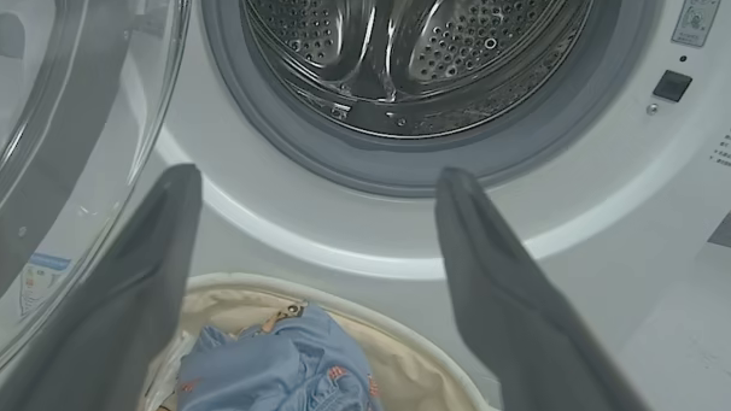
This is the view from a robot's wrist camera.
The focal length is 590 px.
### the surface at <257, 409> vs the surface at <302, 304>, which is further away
surface at <302, 304>

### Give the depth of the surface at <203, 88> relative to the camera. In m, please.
0.487

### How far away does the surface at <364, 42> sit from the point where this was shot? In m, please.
0.839

